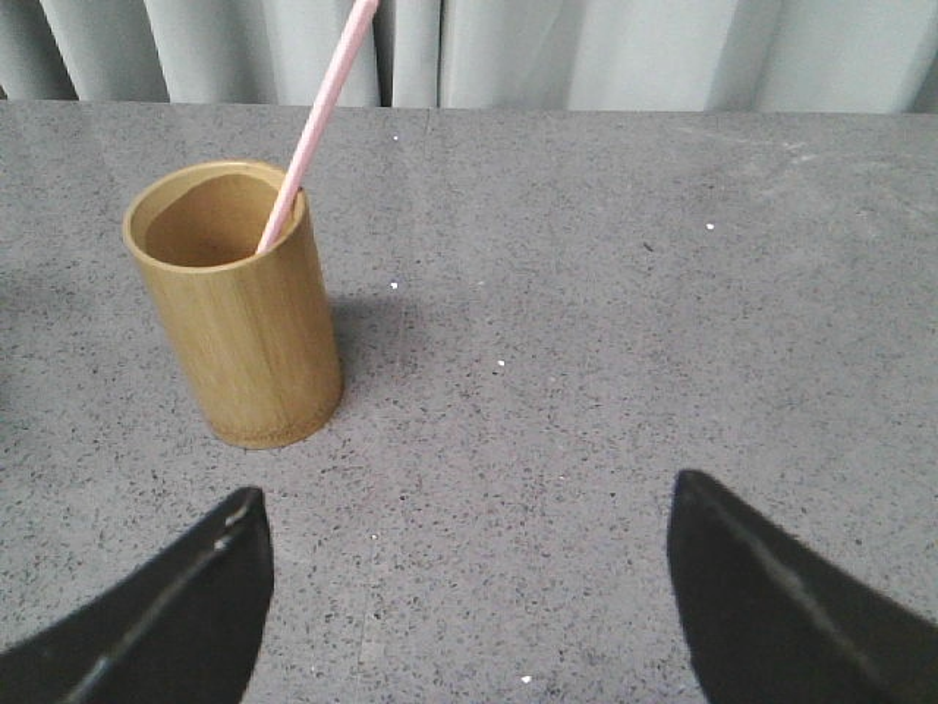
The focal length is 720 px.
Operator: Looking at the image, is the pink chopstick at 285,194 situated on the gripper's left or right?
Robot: left
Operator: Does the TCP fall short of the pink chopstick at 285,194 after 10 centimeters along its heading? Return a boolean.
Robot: true
